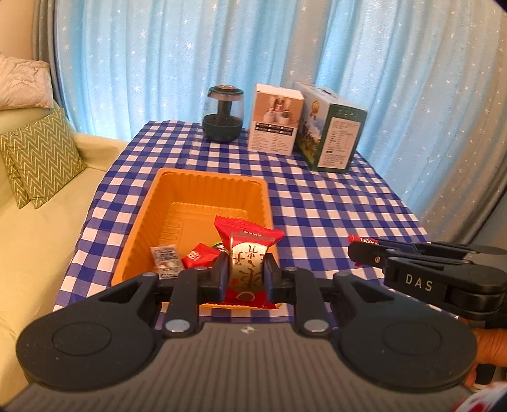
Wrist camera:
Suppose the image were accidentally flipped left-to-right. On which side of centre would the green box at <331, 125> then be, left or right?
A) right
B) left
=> B
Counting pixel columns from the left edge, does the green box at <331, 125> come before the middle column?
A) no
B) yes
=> A
